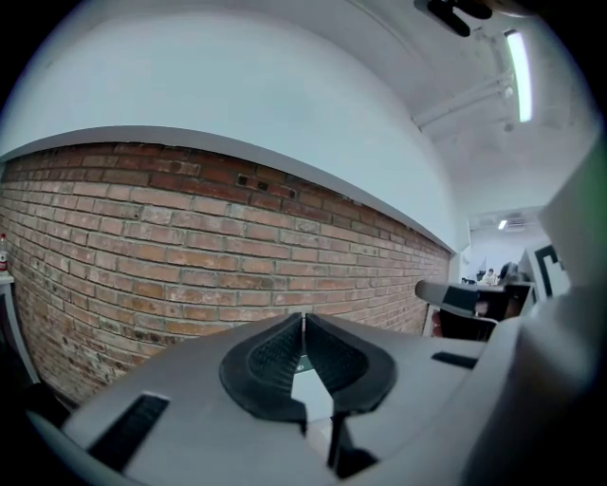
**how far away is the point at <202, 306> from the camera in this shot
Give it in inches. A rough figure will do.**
15 inches

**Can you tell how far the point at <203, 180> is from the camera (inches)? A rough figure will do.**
16 inches

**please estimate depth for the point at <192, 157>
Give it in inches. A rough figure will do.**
15 inches

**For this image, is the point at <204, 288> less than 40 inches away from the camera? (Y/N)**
Y

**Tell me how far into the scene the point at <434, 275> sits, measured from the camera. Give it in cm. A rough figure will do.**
141 centimeters

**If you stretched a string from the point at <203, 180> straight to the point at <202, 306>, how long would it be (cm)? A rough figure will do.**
42 centimeters

